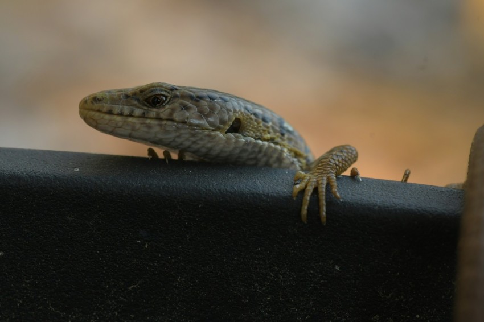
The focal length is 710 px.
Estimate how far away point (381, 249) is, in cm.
8.8
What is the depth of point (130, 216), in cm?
9.1
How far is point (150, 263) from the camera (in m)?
0.09
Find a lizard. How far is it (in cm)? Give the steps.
Location: (218, 132)
Edges: (86, 96), (359, 176)
Size in pixels = √((359 − 86)² + (176 − 96)²) = 284 px
True size ≈ 4.2 cm
Distance from the camera = focal length × true size / size in pixels = 710 × 4.2 / 284 = 10.5 cm
